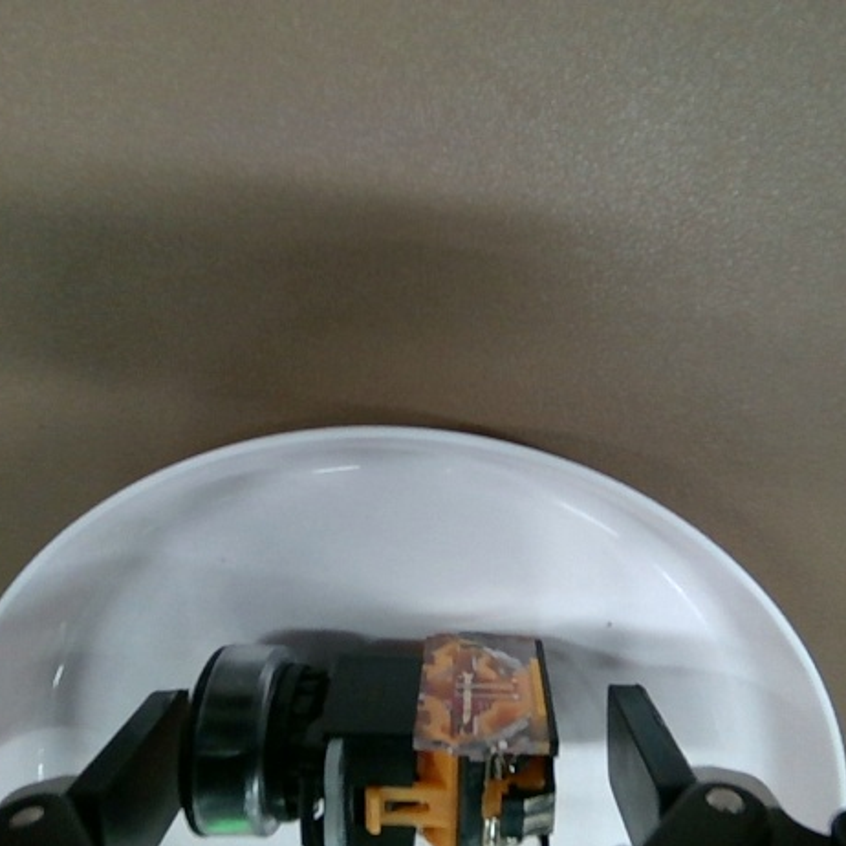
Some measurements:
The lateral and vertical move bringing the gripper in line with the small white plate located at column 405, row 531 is 0.003 m right and 0.044 m up.
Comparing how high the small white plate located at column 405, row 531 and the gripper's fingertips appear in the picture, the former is higher.
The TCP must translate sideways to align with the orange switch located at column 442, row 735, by 0.010 m right.
